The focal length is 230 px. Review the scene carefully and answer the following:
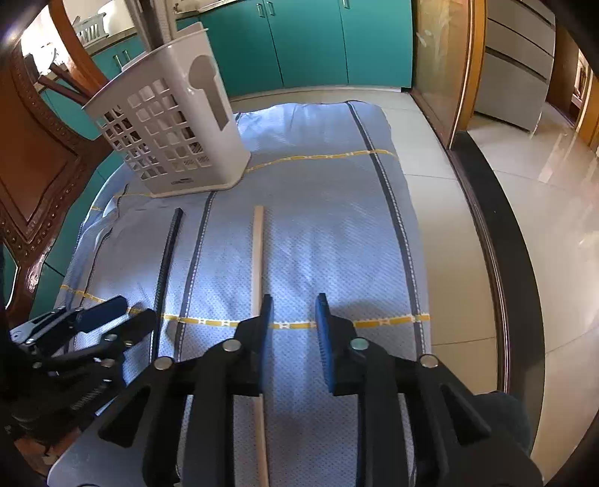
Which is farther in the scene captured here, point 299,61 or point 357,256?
point 299,61

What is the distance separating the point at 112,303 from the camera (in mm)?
128

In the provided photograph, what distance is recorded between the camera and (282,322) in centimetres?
13.8

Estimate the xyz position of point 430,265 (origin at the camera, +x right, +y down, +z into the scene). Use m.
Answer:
(0.384, 0.061, 0.578)

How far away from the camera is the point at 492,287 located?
0.490m

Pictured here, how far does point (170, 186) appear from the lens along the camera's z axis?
0.742 feet

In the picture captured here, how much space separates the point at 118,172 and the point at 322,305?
372 mm

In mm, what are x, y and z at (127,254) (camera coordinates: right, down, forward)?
(-182, 11, 199)

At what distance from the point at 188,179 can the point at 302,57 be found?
135.6 cm

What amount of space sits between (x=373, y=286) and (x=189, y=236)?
0.160 meters

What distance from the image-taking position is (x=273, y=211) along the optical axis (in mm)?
189

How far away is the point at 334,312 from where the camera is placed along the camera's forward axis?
0.444 ft

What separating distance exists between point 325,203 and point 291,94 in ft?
4.653

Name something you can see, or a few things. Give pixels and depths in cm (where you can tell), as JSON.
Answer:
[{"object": "wooden chair", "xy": [40, 157]}, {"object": "wooden chopstick", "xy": [258, 255], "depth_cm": 16.6}]

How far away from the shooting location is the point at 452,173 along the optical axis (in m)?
0.735

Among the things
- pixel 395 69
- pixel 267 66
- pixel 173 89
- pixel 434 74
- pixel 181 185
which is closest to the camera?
pixel 173 89

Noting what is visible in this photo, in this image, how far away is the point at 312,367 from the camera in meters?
0.119

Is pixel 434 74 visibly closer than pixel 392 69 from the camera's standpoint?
Yes
